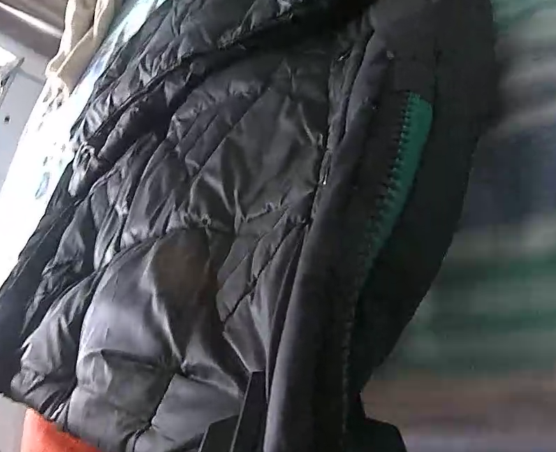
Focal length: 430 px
Query: What distance separates pixel (x=517, y=2) from the camera?
Result: That's 205 millimetres.
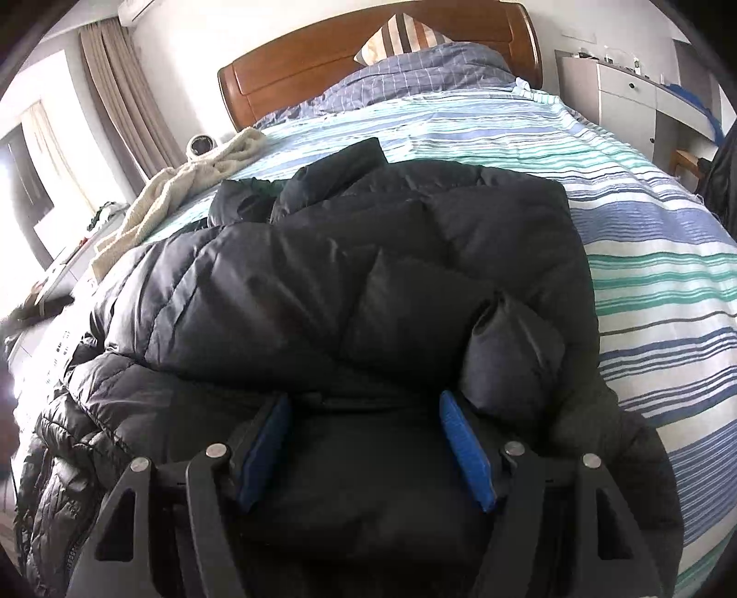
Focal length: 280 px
Query: What distance separates pixel (x=575, y=155) from the camera?
Result: That's 244 millimetres.
